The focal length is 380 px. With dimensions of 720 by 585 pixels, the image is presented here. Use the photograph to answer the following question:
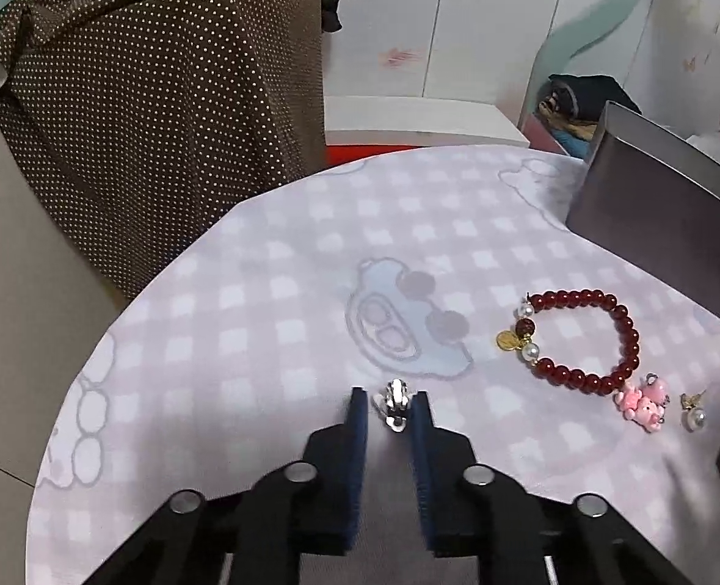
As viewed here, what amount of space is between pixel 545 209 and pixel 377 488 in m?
0.192

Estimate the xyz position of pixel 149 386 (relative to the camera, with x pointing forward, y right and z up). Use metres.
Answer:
(0.131, -0.085, -0.036)

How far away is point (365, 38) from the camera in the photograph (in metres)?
0.994

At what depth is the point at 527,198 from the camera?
219 millimetres

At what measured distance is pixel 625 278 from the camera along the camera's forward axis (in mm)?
177

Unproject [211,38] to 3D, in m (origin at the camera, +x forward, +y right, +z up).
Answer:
(0.352, -0.186, 0.309)

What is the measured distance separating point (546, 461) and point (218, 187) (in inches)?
20.11

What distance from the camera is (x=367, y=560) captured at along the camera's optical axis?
0.309ft

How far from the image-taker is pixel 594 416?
0.124 meters

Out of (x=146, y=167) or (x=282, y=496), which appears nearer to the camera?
(x=282, y=496)

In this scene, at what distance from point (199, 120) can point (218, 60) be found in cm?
8.3

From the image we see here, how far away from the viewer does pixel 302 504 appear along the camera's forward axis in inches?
2.71

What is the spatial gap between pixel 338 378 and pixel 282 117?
503 mm

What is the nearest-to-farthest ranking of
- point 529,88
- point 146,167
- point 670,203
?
1. point 670,203
2. point 146,167
3. point 529,88

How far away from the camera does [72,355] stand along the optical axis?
610 millimetres

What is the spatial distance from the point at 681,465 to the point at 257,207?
0.822ft

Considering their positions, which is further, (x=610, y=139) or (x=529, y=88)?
(x=529, y=88)

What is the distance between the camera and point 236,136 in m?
0.454

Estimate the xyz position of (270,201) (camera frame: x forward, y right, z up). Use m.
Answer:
(0.205, -0.051, 0.051)

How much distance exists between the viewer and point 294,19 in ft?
1.735

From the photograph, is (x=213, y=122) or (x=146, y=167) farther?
(x=146, y=167)

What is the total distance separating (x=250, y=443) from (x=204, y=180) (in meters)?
0.454

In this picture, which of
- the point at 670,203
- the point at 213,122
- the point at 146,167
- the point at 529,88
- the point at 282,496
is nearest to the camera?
the point at 282,496
